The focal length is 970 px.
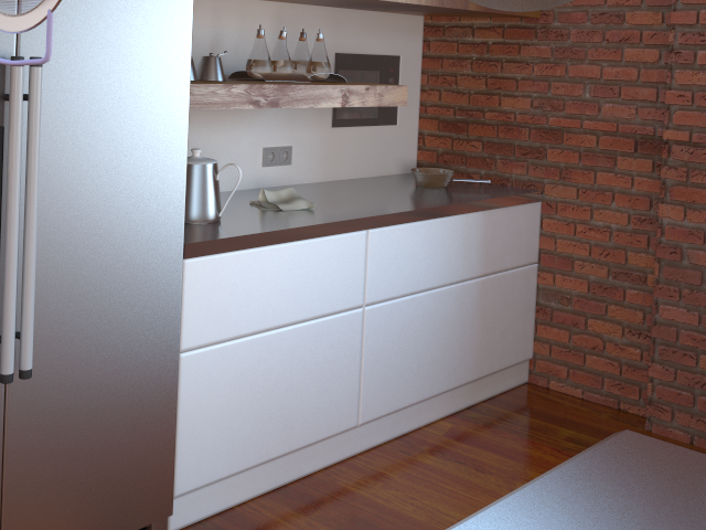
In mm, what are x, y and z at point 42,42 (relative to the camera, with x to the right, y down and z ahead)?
(-776, -550, 2383)

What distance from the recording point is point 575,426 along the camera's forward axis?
4.01m

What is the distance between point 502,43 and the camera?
4.34 meters

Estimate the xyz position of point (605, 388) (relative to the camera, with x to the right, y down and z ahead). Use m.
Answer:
(1.07, 0.51, 4.25)

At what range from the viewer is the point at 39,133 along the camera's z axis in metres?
2.37

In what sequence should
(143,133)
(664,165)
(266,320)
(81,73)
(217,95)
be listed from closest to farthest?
(81,73) < (143,133) < (217,95) < (266,320) < (664,165)

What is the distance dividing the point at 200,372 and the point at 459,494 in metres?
1.00

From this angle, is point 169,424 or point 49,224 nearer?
point 49,224

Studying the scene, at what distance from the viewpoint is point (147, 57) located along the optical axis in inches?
103

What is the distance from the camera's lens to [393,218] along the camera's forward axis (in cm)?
355

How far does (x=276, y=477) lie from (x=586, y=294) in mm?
1637

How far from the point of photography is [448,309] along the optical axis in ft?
12.8

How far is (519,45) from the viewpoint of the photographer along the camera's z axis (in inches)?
169

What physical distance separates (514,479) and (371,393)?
58cm

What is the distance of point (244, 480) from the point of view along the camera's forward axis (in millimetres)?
3254

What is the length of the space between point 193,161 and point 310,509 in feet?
3.80

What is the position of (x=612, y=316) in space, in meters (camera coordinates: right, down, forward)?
(1.10, 0.21, 4.17)

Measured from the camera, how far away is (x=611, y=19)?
395 centimetres

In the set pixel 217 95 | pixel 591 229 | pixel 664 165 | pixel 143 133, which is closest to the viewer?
pixel 143 133

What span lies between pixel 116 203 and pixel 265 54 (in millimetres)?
941

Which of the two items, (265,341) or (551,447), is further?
(551,447)

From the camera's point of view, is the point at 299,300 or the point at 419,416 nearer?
the point at 299,300

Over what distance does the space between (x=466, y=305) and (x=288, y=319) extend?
1010 millimetres
